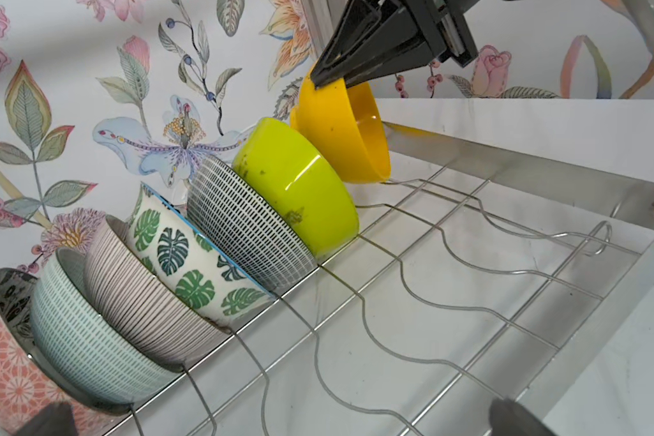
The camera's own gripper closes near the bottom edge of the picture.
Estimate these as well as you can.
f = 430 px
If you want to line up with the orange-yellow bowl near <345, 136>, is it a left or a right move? Right
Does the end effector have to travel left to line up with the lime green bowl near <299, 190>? Nope
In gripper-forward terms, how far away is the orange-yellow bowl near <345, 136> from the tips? 23.8 cm
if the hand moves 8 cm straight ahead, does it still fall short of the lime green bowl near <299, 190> Yep
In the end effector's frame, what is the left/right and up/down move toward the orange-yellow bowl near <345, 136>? Right: 5.0 cm; down: 2.5 cm
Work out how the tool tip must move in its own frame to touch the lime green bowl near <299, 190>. Right: 1.4 cm; down: 3.8 cm; forward: 18.3 cm
